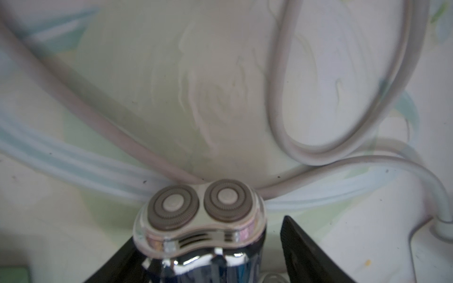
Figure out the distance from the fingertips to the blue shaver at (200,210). The gap from the gripper tips to the blue shaver at (200,210) is around 37 millimeters.
